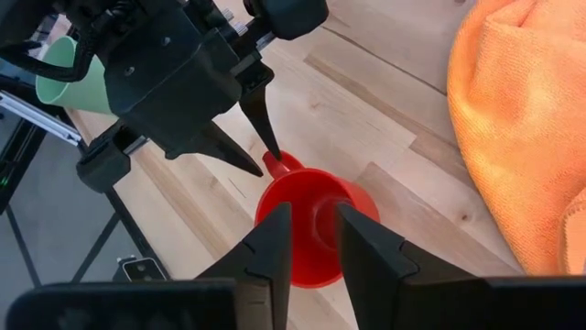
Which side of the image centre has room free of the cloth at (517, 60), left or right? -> left
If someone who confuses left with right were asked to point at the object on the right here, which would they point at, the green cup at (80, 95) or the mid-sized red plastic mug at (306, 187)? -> the green cup
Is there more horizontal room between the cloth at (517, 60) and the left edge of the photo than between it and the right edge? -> yes
